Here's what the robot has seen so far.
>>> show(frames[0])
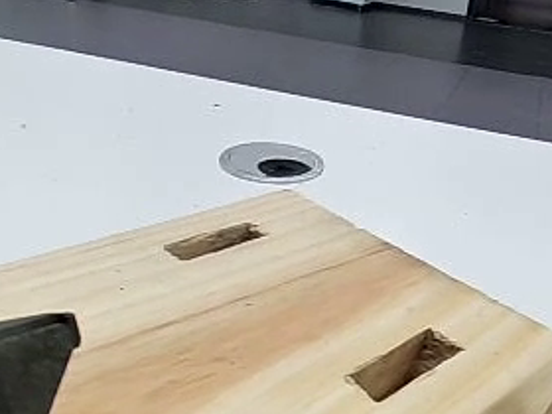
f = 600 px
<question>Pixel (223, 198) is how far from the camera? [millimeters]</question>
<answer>299</answer>
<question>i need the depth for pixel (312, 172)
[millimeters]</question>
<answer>328</answer>
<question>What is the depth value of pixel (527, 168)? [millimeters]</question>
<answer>344</answer>
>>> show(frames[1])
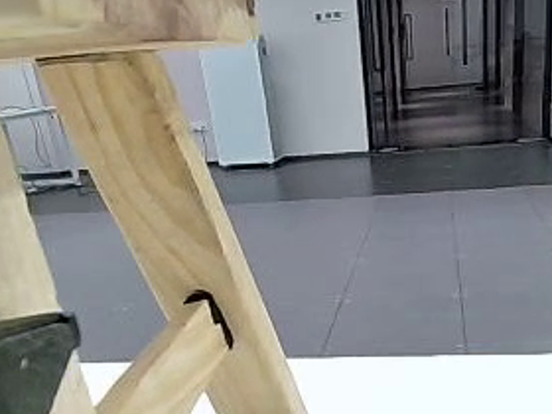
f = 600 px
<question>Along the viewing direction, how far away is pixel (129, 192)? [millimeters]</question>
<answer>230</answer>
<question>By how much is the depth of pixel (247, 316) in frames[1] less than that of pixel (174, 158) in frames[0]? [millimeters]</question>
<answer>99</answer>
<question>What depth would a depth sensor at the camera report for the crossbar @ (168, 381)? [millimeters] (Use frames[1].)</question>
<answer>194</answer>
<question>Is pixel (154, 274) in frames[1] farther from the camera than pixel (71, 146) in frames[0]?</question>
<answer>No</answer>
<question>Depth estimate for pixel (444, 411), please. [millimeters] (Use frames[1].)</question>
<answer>314</answer>
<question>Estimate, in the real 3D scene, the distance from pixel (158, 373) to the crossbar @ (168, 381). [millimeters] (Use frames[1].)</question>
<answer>6</answer>
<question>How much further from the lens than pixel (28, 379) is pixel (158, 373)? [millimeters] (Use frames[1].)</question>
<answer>103</answer>
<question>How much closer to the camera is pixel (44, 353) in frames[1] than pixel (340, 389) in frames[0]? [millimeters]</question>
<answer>50</answer>
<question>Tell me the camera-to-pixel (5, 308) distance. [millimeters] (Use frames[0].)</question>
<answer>170</answer>
